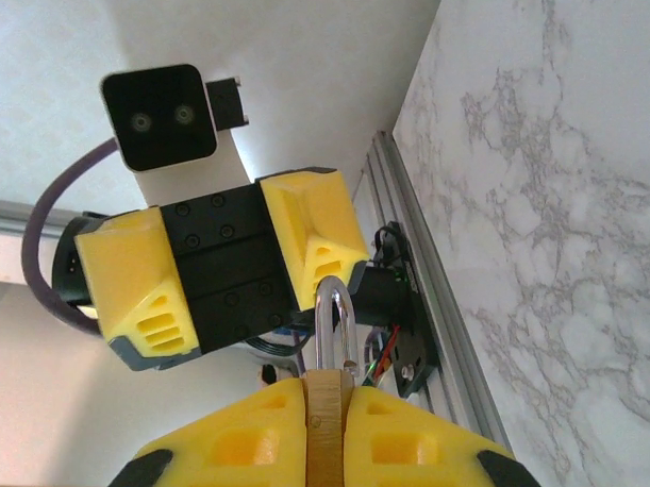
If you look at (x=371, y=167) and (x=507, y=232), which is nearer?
(x=507, y=232)

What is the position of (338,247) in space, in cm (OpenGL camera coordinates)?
(0.4, -0.1, -12.6)

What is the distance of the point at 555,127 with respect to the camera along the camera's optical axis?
25.4 centimetres

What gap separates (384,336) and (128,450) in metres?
3.096

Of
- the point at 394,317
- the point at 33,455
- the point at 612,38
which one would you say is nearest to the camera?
the point at 612,38

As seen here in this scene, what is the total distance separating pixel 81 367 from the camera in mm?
3045

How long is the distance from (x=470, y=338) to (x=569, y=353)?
0.337 feet

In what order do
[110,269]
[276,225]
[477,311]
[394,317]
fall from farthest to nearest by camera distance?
[394,317], [477,311], [276,225], [110,269]

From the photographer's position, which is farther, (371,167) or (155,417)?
(155,417)

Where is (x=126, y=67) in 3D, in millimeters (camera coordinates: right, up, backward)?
(-274, 242, -572)

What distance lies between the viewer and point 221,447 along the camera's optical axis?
2.77 inches

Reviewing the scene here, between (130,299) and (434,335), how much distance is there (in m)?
0.302

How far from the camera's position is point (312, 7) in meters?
0.531

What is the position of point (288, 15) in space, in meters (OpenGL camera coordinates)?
(-0.046, 0.293, -0.536)

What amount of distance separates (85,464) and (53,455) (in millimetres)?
218

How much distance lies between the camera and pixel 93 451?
2817mm

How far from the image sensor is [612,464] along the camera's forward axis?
18.3 centimetres

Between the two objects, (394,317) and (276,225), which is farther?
(394,317)

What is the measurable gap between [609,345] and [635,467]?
0.050 m

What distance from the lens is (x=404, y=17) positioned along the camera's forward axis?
21.39 inches

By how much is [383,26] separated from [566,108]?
1.221ft

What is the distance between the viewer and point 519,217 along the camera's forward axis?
0.899ft

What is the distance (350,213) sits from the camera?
0.451ft
